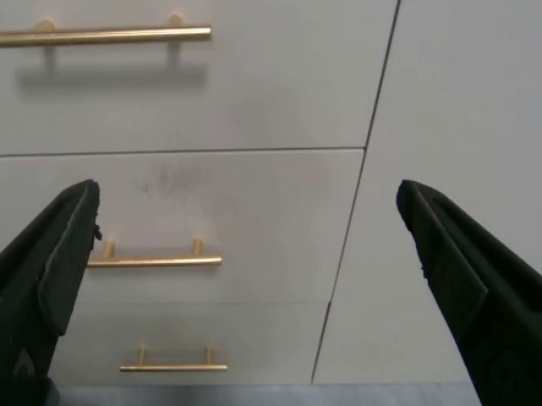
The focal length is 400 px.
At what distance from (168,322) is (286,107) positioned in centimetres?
34.2

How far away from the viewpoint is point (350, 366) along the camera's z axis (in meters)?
0.677

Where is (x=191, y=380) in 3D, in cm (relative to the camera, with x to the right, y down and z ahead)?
(-13.3, 29.5, 65.6)

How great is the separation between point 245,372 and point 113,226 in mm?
374

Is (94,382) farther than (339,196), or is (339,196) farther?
(94,382)

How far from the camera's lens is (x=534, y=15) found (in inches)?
12.55

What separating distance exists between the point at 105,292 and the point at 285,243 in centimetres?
22.5

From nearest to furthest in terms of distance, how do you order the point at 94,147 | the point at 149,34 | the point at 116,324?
the point at 149,34, the point at 94,147, the point at 116,324

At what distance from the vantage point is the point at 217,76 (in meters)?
0.310

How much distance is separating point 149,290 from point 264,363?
0.841 feet

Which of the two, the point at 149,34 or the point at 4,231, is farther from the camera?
the point at 4,231

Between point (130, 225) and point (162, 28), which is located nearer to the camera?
point (162, 28)

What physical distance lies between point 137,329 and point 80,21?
1.330 ft

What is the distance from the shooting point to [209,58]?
0.982 ft

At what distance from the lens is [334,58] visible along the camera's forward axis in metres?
0.318

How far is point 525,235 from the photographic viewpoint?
19.36 inches

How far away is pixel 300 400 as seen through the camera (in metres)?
0.744

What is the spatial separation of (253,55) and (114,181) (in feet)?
0.558

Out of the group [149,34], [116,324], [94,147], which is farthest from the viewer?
[116,324]

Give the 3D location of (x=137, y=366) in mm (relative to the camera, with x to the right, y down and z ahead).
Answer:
(-195, 239, 568)

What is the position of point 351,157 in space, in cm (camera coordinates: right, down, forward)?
(7.3, -4.2, 38.4)

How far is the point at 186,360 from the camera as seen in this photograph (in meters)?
0.603

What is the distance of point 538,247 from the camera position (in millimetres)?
510
